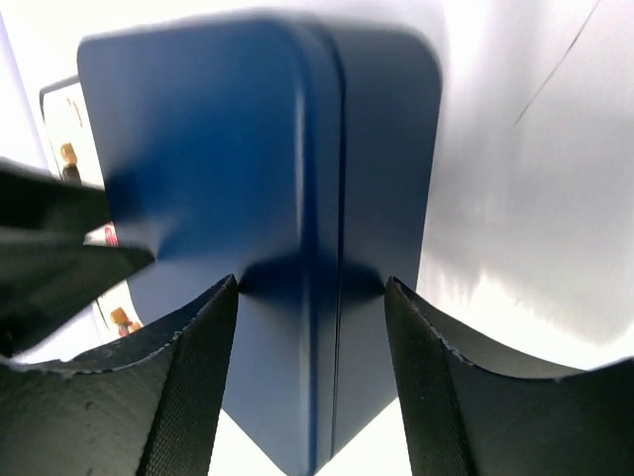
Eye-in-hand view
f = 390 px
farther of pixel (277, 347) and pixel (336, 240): Pixel (277, 347).
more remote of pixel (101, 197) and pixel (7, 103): Pixel (7, 103).
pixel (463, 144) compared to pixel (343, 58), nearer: Pixel (343, 58).
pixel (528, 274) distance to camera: 134 millimeters.
